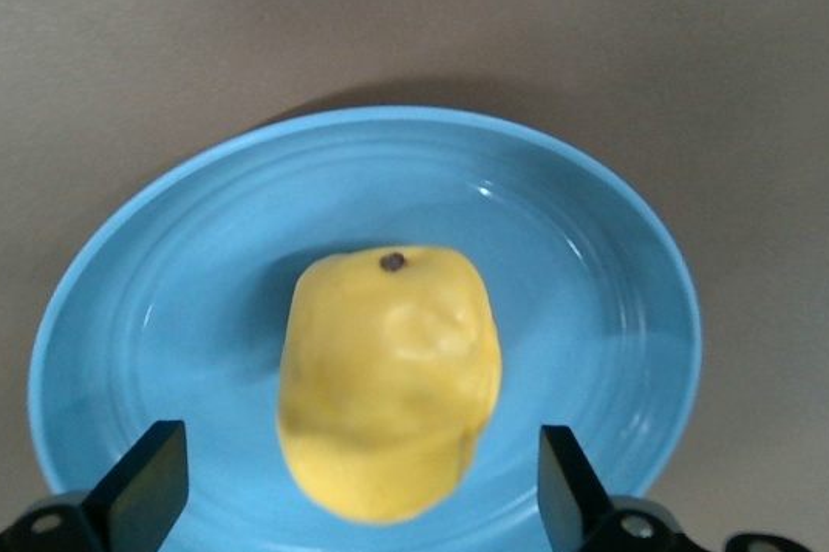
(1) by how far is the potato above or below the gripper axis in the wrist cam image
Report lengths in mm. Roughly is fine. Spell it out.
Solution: Up twenty-four millimetres
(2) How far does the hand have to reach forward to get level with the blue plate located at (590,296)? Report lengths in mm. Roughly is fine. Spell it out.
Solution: Thirty-three millimetres
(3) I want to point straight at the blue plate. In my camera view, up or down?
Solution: Up
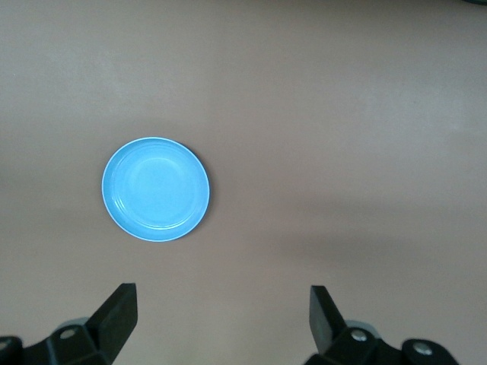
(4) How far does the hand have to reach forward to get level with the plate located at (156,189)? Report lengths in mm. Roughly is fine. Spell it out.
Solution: Four hundred six millimetres
